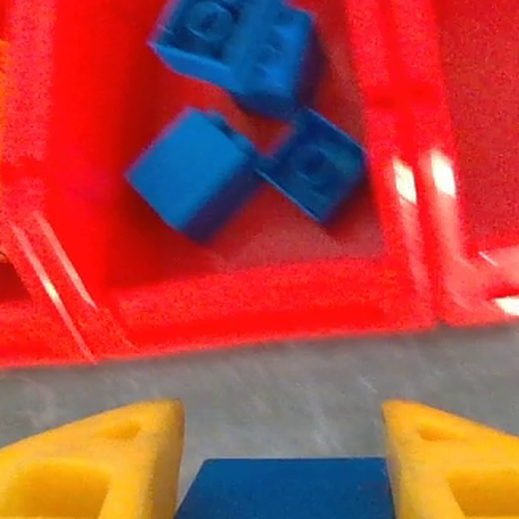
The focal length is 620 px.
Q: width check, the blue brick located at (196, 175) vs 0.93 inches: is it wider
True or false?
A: true
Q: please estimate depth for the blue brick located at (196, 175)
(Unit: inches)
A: 9.1 inches
